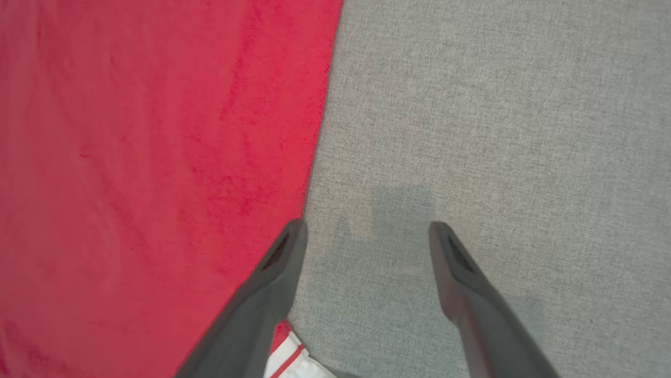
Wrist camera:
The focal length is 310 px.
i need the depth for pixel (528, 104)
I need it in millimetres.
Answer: 182 millimetres
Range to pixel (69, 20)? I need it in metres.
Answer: 0.249 metres
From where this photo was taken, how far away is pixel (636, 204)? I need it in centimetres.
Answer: 16.8 centimetres
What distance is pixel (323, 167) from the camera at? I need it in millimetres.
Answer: 200 millimetres
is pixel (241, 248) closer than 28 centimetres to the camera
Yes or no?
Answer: yes
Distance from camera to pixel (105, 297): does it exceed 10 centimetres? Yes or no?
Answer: yes
